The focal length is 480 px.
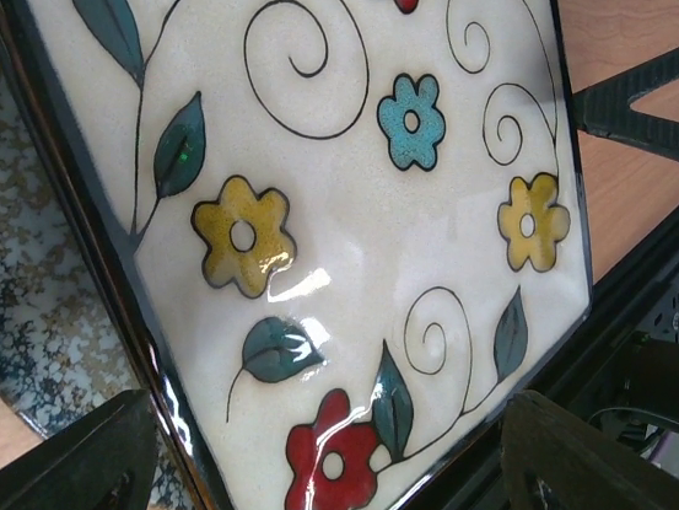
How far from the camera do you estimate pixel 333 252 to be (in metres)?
0.16

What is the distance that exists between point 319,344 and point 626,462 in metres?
0.10

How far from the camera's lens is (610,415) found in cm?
36.0

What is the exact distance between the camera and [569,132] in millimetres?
228

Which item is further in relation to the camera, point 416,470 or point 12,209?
point 416,470

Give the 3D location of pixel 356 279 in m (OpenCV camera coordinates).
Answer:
(0.006, 0.008, 0.163)

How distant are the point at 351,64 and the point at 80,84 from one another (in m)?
0.09

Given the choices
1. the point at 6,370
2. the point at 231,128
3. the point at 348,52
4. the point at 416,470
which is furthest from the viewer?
the point at 416,470

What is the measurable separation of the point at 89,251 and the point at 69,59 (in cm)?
4.2

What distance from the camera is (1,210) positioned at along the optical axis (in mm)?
113

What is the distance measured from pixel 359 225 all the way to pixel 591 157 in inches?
9.57

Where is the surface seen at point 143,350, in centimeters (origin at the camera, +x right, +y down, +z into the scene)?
(-4.6, 2.3, 11.2)

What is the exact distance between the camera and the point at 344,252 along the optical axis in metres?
0.16

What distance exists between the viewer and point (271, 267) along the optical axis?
0.461ft

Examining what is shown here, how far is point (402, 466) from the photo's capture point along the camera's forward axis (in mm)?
172

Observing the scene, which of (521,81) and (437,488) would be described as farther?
(437,488)

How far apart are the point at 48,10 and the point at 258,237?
2.84 inches

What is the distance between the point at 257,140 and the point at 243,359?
2.43 inches

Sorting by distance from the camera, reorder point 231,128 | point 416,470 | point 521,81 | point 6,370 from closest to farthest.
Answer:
point 6,370
point 231,128
point 416,470
point 521,81

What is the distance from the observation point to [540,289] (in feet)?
0.75

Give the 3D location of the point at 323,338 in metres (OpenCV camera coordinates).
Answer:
(-0.005, 0.027, 0.155)

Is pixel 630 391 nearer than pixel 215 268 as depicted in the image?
No

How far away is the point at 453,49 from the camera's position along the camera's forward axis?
18.7 cm
